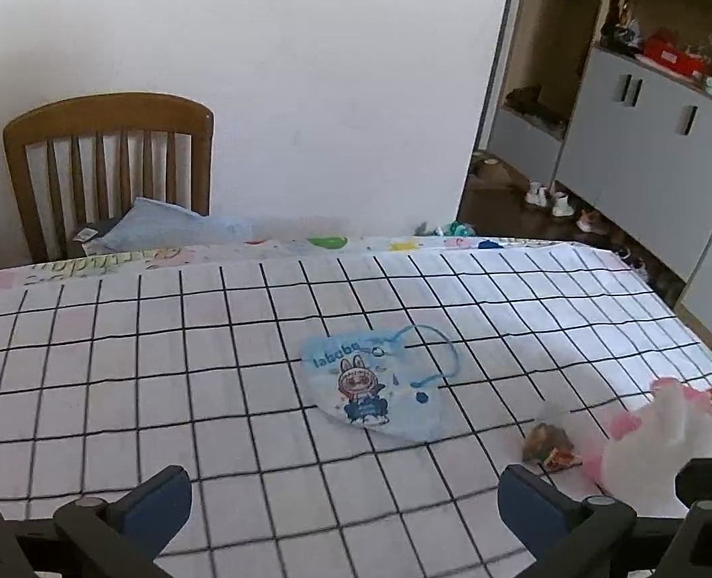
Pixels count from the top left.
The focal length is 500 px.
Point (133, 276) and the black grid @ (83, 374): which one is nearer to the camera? black grid @ (83, 374)
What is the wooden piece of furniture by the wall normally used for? Sitting on
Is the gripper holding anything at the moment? No, there is nothing between its open fingers.
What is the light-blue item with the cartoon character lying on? A white cloth with black grid lines
